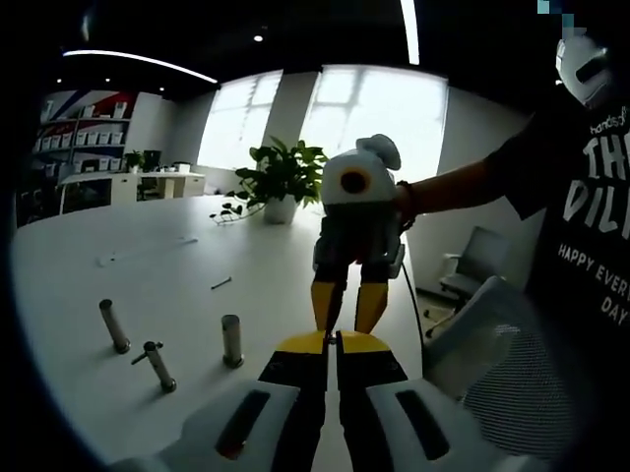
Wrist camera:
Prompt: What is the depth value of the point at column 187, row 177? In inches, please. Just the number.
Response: 97.9

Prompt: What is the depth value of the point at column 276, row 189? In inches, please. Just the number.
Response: 29.6

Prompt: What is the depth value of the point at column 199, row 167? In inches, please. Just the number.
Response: 133.3

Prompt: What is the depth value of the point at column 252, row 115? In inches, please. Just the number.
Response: 111.5

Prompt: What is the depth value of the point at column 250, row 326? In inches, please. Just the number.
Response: 10.2

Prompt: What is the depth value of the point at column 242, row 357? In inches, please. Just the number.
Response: 7.9

